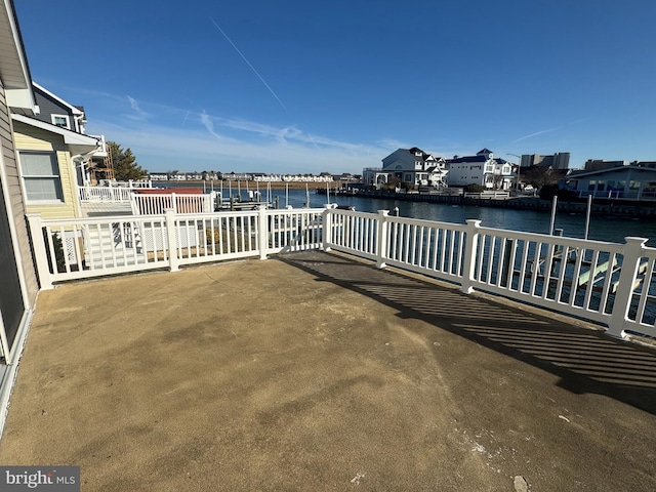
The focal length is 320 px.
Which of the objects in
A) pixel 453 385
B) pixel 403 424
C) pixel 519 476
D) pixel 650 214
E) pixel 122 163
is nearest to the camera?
pixel 519 476

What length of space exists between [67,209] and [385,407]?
8332mm

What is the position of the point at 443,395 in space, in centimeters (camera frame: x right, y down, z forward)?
(73, 94, 201)

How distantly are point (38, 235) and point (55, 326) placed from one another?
4.68 feet

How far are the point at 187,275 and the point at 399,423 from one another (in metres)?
3.61

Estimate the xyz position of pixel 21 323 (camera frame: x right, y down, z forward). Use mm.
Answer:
(-2639, 665, 2730)

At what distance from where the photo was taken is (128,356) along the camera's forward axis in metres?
2.40

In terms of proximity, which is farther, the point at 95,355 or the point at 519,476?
the point at 95,355

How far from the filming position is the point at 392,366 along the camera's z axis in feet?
7.61

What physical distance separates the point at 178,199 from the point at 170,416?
9917 mm

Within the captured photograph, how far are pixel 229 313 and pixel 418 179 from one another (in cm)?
5590

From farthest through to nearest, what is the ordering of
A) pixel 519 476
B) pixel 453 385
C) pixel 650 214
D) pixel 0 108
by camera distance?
pixel 650 214, pixel 0 108, pixel 453 385, pixel 519 476

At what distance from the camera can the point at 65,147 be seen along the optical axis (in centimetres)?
714

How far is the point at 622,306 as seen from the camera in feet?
8.90

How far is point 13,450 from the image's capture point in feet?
5.08

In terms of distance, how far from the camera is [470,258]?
12.6ft

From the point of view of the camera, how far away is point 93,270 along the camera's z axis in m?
4.14

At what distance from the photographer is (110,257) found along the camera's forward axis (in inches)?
278

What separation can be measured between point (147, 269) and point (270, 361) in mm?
3175

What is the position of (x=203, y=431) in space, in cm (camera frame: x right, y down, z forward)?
(-66, 99, 169)

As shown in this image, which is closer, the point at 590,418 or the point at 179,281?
the point at 590,418

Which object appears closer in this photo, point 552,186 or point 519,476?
point 519,476

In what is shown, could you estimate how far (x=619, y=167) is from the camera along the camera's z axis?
2933 centimetres
